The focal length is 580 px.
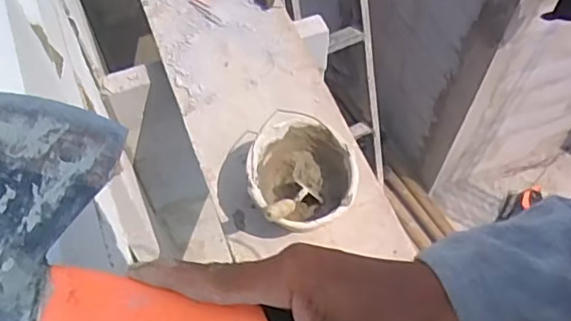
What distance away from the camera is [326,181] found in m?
1.332

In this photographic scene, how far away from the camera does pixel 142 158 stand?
84.89 inches

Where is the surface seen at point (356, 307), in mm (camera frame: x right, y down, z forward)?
(32, 67, 268)

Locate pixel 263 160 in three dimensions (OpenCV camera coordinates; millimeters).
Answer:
(-50, 1, 1295)

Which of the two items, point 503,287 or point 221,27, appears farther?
point 221,27

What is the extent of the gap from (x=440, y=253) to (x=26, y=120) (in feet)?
0.694

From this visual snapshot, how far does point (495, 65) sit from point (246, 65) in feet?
3.895

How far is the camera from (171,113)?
199.7 centimetres

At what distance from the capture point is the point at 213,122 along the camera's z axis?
151.0cm

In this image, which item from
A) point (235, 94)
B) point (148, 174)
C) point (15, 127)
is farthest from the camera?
point (148, 174)

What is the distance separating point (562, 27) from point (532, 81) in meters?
0.413

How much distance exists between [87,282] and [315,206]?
102.0cm

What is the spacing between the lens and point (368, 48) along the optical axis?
8.777ft

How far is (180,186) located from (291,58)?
953 mm

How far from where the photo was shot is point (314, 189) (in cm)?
134.0

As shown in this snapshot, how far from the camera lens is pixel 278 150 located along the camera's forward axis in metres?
1.343

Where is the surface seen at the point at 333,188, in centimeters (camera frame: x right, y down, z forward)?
(11.0, 6.3, 134.2)

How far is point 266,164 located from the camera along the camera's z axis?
1341 millimetres

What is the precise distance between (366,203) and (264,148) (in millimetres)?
266

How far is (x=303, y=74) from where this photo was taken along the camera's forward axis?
1.571 metres

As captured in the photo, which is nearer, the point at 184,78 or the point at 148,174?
the point at 184,78

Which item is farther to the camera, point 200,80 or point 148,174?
point 148,174

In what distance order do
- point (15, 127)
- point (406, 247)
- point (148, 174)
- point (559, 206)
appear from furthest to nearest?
1. point (148, 174)
2. point (406, 247)
3. point (559, 206)
4. point (15, 127)
